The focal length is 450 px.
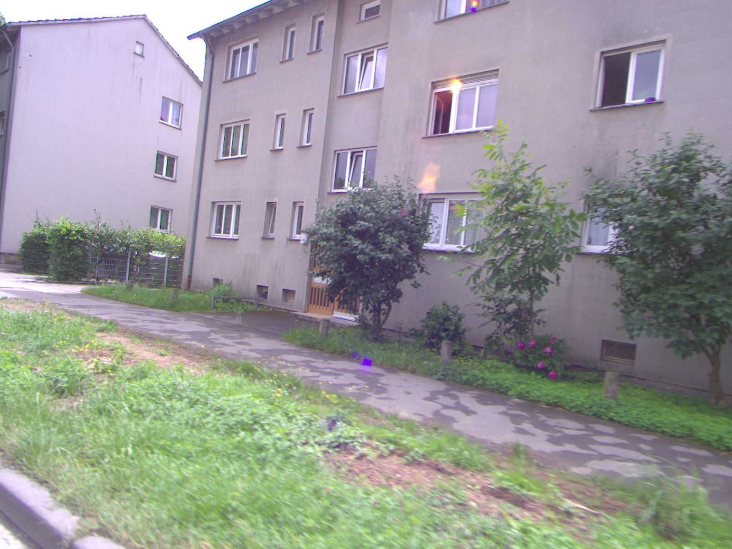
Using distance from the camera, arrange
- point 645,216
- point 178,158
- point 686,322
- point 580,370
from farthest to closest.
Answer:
point 178,158 → point 580,370 → point 686,322 → point 645,216

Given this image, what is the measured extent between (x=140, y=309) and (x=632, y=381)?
35.7 feet

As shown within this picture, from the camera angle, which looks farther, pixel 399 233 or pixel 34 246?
pixel 34 246

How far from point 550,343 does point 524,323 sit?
718mm

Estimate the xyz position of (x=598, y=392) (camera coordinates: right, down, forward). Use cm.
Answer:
(342, 167, 652)

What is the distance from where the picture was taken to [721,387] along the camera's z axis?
6.28 m

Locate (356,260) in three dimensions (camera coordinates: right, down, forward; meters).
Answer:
(-0.17, -0.26, 8.56)

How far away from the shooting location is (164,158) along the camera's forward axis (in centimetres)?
2446

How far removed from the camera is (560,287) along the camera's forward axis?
714 cm

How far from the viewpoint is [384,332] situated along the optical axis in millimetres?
11099

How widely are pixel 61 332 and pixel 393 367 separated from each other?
4.86 meters

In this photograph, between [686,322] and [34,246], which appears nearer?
[686,322]

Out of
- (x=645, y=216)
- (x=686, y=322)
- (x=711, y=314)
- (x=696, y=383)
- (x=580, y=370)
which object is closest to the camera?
(x=711, y=314)

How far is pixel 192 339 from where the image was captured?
7969mm

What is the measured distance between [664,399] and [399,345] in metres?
4.36

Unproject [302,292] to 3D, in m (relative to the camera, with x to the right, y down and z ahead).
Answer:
(-1.79, 0.50, 12.87)

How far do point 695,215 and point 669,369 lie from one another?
2.75 meters

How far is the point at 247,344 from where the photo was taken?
310 inches

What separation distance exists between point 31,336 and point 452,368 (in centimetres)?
602

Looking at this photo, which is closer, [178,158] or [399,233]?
[399,233]

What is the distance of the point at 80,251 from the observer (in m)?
16.2

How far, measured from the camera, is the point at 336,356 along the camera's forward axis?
7.76 metres

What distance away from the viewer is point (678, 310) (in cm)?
542
